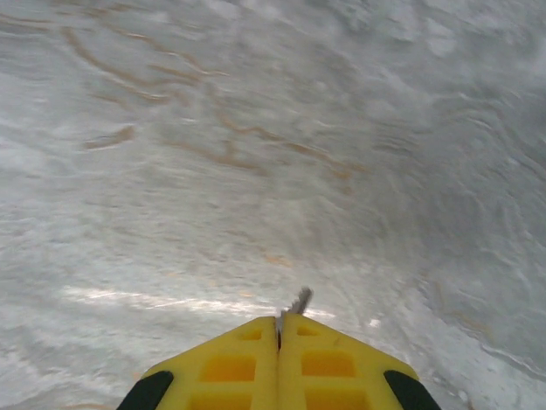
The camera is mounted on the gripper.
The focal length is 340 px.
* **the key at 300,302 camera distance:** 15.9 cm
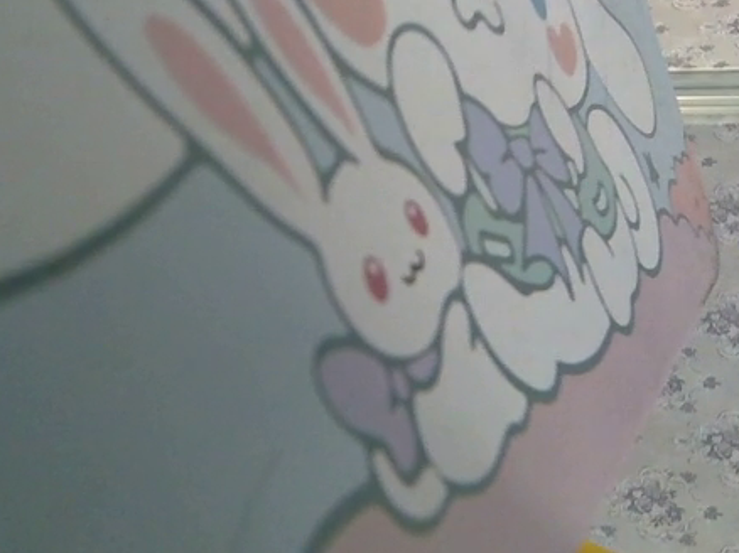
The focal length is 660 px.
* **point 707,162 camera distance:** 70.8 cm
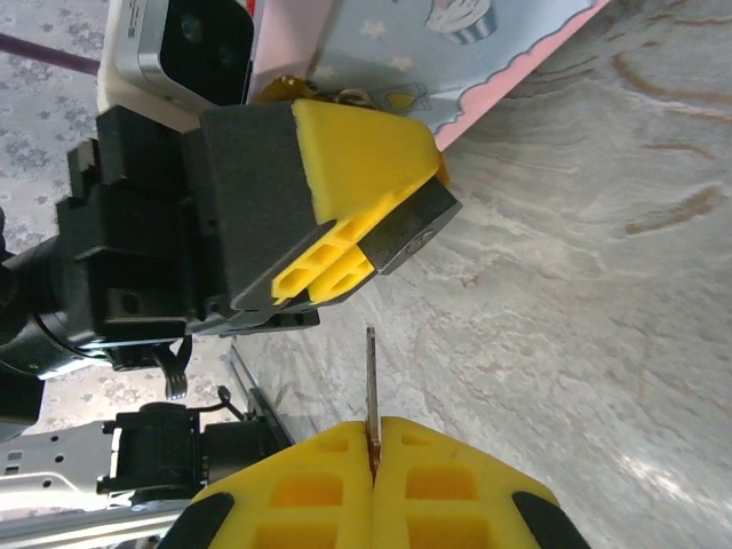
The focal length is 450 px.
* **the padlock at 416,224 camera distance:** 12.8 cm
